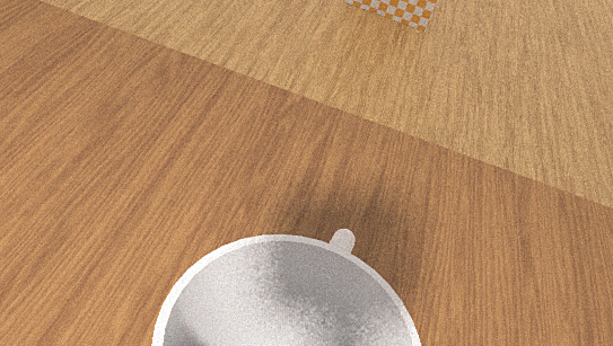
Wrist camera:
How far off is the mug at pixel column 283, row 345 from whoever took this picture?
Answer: The mug at pixel column 283, row 345 has a depth from the camera of 259 millimeters.
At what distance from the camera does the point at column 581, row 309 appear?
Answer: The depth of the point at column 581, row 309 is 342 millimeters.
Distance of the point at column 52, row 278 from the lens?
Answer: Relative to the camera, the point at column 52, row 278 sits at a depth of 280 millimeters.
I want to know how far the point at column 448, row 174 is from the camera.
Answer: The point at column 448, row 174 is at a depth of 406 millimeters.
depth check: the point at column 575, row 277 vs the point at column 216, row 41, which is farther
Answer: Of the point at column 575, row 277 and the point at column 216, row 41, the more distant from the viewpoint is the point at column 216, row 41.
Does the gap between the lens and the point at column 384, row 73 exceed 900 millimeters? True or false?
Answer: True
